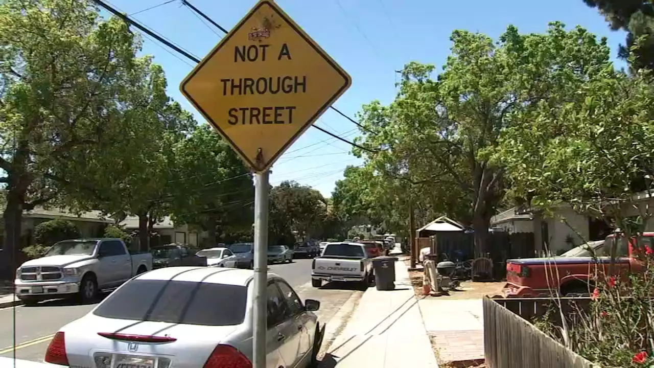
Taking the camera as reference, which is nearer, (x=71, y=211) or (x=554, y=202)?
(x=554, y=202)

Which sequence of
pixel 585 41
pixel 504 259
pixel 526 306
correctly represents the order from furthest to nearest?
pixel 504 259 → pixel 585 41 → pixel 526 306

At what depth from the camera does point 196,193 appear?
41.2 metres

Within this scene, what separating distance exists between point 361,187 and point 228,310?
26.3 m

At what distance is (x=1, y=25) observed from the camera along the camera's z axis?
21531mm

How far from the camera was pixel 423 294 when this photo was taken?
1880 cm

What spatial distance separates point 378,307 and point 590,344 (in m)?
10.9

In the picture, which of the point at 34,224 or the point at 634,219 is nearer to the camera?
the point at 634,219

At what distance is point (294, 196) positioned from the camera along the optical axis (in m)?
65.4

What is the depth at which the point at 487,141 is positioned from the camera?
73.4 ft

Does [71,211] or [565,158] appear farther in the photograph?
[71,211]

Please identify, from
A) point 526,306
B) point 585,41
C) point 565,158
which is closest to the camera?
point 565,158

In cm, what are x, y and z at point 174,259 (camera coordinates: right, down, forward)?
(-674, 334, 2680)

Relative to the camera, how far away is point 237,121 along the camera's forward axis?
365cm

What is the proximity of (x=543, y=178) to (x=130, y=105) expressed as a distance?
21.5 meters

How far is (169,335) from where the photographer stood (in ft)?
15.8

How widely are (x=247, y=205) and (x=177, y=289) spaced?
158 ft

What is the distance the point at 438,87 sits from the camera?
24078 mm

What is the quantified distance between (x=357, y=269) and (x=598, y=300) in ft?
51.6

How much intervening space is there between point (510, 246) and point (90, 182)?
62.0 ft

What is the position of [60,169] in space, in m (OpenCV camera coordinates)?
(-10.71, -0.56, 24.30)

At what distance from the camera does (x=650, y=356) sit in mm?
4516

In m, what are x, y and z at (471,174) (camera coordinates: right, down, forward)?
(6.30, -0.41, 26.27)
